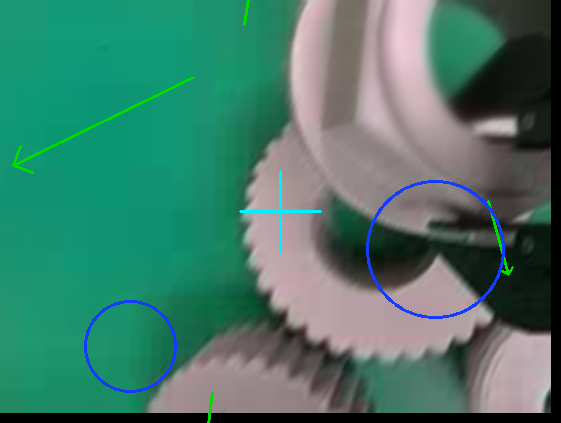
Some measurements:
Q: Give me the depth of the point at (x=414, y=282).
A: approximately 9.1in
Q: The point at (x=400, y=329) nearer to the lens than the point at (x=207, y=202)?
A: yes
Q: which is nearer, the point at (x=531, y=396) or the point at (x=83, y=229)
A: the point at (x=531, y=396)
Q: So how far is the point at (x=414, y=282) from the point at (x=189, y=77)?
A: approximately 5.8in
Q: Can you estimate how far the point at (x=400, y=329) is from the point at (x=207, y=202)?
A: approximately 4.6in
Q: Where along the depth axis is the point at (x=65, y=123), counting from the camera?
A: approximately 12.3in
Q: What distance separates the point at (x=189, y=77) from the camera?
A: approximately 11.4in
